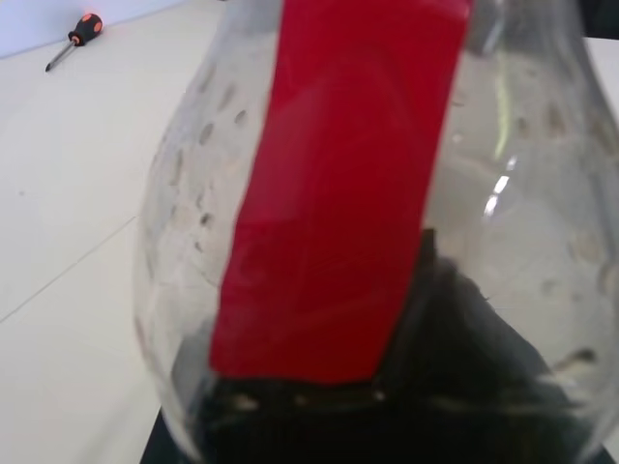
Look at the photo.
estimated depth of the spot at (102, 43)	58 cm
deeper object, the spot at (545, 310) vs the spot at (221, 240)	the spot at (221, 240)
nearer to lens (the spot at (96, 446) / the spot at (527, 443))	the spot at (527, 443)
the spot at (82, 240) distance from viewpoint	26 cm
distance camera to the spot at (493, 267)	16 cm
